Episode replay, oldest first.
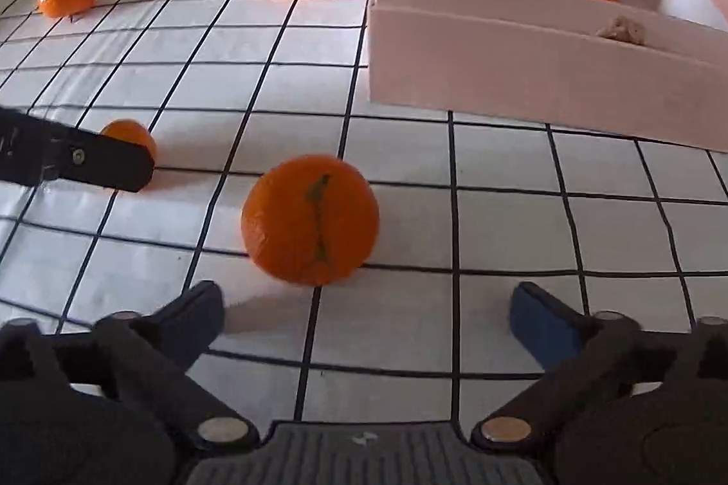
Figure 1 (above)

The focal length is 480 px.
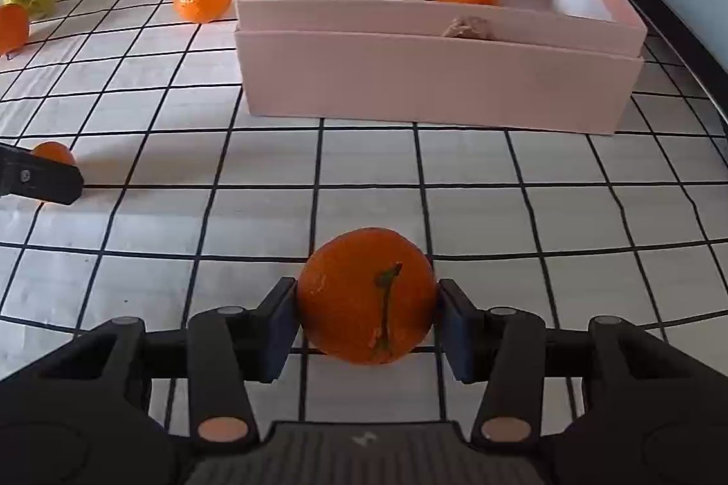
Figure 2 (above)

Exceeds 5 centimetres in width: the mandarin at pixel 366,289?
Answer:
no
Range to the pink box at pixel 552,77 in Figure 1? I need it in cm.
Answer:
19
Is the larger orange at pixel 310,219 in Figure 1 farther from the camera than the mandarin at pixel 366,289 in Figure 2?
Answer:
yes
